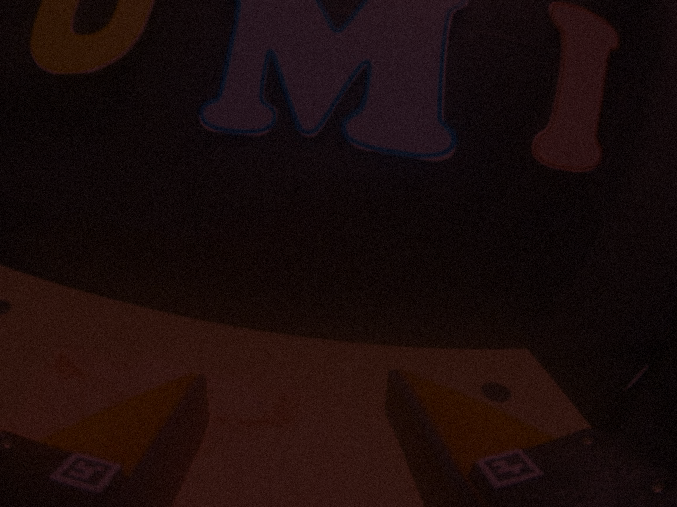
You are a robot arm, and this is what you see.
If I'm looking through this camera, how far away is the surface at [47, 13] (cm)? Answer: 36.7 cm
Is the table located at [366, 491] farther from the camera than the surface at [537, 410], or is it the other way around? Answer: The surface at [537, 410]
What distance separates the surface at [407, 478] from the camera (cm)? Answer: 35.4 cm
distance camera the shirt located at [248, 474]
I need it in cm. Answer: 32.3 cm
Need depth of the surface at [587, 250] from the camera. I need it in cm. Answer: 57.2 cm
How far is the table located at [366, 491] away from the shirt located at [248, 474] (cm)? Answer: 12.7 cm
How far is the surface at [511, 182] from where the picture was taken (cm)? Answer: 51.0 cm
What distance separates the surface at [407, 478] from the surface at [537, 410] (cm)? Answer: 26.5 cm
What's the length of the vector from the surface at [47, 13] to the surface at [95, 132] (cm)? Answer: 30.8 cm
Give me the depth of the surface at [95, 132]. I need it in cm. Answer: 46.3 cm
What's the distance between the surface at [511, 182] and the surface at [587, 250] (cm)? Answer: 23.5 cm
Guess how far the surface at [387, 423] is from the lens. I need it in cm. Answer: 44.5 cm
